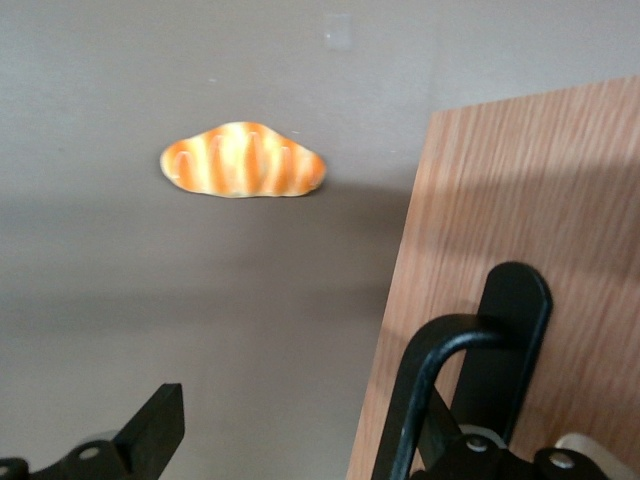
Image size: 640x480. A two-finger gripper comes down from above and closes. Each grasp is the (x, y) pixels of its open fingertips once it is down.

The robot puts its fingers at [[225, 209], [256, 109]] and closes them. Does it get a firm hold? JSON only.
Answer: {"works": true}

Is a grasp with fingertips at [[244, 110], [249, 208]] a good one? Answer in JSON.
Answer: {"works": true}

